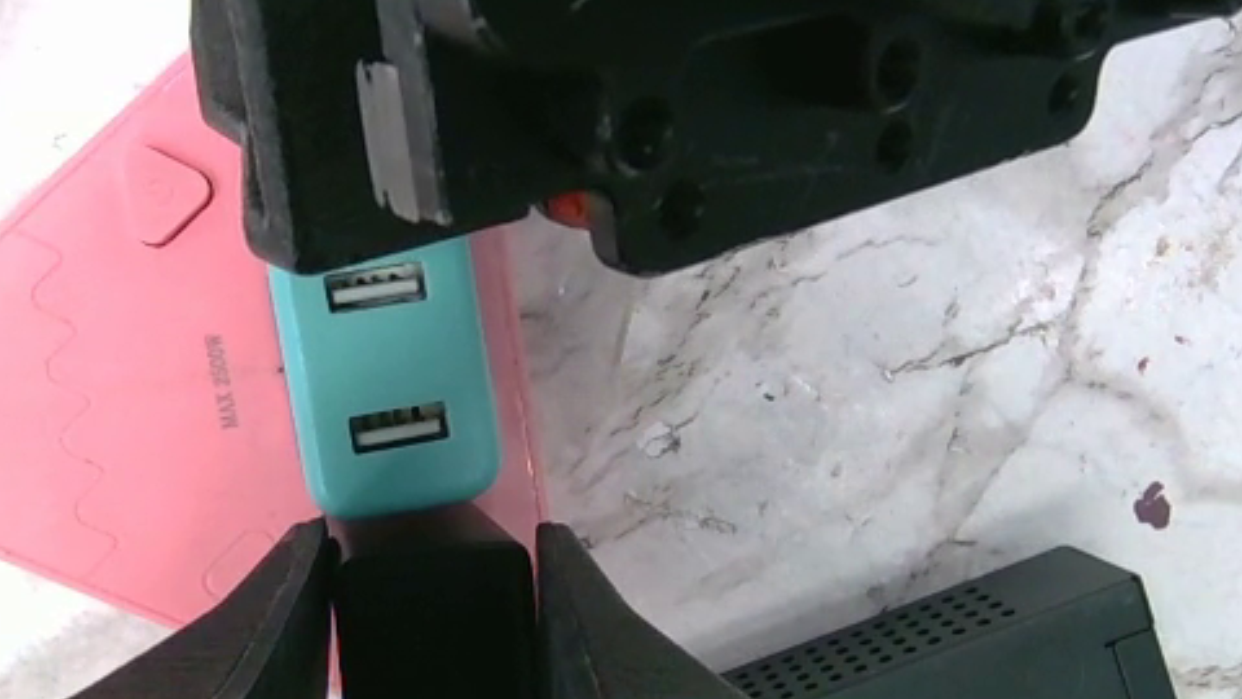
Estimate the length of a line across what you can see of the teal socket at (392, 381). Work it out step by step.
Actual span ≈ 2.6 cm
Endpoints: (291, 399), (490, 365)
Span in the image = √((490 − 291)² + (399 − 365)²) = 202 px
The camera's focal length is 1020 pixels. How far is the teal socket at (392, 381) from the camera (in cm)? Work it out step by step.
Distance = focal length × actual span / span in the image = 1020 × 2.6 / 202 = 13.1 cm
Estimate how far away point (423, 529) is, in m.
0.13
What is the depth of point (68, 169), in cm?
16.3
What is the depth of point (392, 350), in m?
0.13
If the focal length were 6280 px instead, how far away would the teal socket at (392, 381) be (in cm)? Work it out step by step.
Distance = focal length × actual span / span in the image = 6280 × 2.6 / 202 = 80.8 cm
